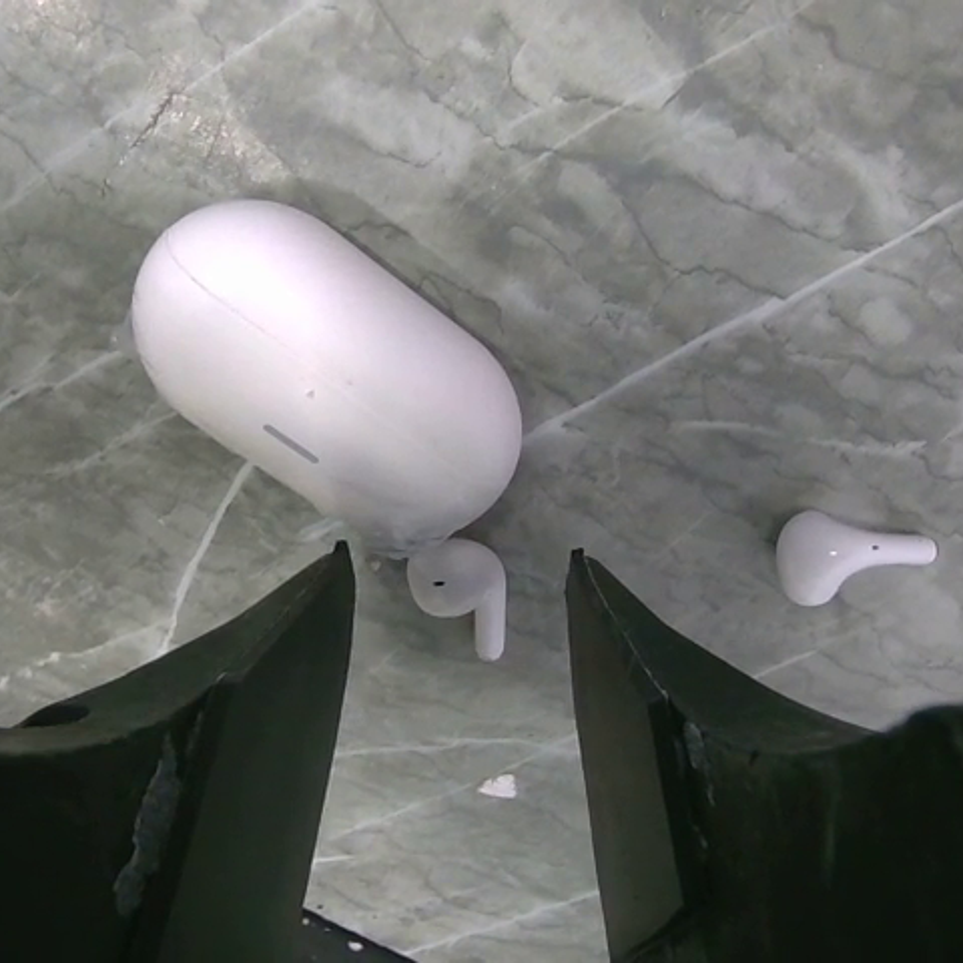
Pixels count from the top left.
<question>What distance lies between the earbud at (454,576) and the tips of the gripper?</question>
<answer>0.002m</answer>
